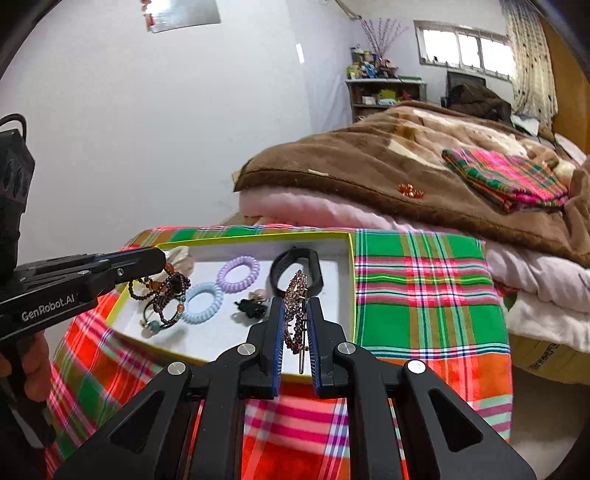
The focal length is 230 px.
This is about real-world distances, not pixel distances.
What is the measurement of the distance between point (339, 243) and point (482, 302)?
0.565ft

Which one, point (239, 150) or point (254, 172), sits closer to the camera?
point (254, 172)

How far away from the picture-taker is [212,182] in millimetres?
1061

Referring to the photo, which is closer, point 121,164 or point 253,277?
point 253,277

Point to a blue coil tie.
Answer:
(201, 303)

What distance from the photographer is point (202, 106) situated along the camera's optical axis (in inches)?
33.85

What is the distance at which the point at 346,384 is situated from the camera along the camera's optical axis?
65 mm

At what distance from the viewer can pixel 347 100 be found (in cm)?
178.4

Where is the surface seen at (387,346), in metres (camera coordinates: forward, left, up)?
(0.165, -0.079, -0.082)

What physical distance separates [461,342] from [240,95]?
4.282 feet

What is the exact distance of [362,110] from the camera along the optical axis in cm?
186.0

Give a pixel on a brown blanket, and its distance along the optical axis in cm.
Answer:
[369, 163], 43.8 cm

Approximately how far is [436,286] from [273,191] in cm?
34.4

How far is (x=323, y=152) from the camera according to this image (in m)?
0.46

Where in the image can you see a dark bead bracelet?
(164, 292)

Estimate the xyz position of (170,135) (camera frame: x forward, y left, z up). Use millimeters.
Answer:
(796, 535, 490)

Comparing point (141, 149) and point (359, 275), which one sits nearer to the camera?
point (359, 275)

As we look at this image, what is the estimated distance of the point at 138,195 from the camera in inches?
30.52

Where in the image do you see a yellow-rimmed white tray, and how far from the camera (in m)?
(351, 273), 0.207 m

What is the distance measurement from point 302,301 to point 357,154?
0.43 m

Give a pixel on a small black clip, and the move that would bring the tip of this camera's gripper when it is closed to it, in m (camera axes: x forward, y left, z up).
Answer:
[251, 307], offset (0.076, 0.040, -0.019)

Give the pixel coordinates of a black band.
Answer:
(291, 259)

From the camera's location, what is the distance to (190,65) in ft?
2.33
